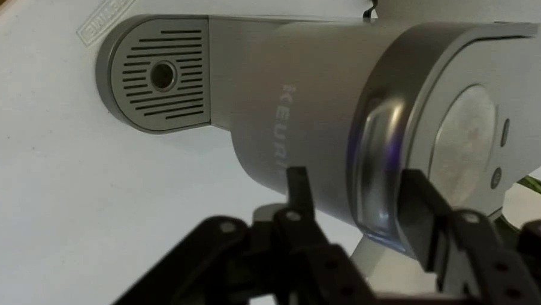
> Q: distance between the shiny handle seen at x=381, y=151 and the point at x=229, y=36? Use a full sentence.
The estimated distance from the point at x=229, y=36 to the shiny handle seen at x=381, y=151 is 10.5 in.
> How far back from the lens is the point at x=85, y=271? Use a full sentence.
The estimated depth of the point at x=85, y=271 from the camera is 17.4 in.
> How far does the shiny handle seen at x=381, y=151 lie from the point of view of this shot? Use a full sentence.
By my estimate, the shiny handle seen at x=381, y=151 is 7.1 in from the camera.
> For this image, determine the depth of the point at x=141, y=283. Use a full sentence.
The depth at the point at x=141, y=283 is 3.8 in.
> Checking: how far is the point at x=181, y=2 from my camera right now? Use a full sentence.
The point at x=181, y=2 is at a depth of 17.4 in.
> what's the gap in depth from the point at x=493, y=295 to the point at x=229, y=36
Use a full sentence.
How much farther the point at x=229, y=36 is than the point at x=493, y=295 from the camera: 12.7 in.
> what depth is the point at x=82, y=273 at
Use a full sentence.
Seen from the camera, the point at x=82, y=273 lies at a depth of 17.4 in.
